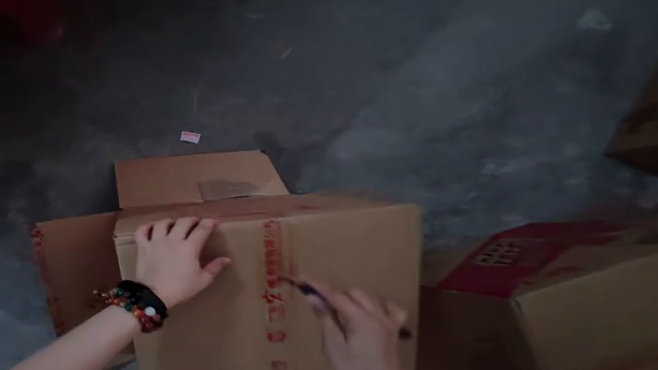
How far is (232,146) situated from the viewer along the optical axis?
0.83 metres

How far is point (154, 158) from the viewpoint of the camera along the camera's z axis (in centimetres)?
72.3

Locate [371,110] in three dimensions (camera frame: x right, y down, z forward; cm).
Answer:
(8.4, -23.6, 103.0)

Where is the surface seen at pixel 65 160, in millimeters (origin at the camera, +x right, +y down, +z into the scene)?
(-542, -100, 623)

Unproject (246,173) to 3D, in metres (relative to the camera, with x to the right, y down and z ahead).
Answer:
(-0.156, -0.040, 0.767)

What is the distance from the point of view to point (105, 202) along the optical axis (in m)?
0.67

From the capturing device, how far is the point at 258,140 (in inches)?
34.01

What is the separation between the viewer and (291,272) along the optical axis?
1.423 feet

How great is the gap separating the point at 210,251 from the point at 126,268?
0.10 metres

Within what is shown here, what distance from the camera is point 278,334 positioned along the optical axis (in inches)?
17.43

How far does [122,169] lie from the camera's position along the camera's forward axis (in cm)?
67.2

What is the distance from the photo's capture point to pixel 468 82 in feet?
3.89

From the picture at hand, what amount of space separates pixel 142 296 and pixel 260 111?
0.71 meters

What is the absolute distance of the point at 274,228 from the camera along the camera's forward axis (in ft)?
1.40

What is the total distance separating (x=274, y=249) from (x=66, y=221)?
40.1 cm

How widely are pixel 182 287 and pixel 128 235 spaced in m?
0.10
